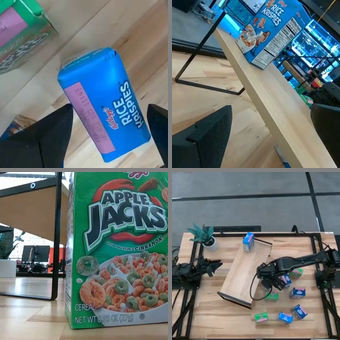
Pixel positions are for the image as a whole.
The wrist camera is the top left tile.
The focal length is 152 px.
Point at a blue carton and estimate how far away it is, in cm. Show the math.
Location: (104, 105)
Edges: (76, 113), (131, 85)
Size in pixels = sqrt((131 - 76)**2 + (113 - 85)**2) = 62 px
Physical size ~ 3.8 cm
Depth = focal length * physical size / size in pixels = 152 * 3.8 / 62 = 9.3 cm
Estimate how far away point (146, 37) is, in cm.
21.9
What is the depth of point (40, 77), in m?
0.204
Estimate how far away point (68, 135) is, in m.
0.093
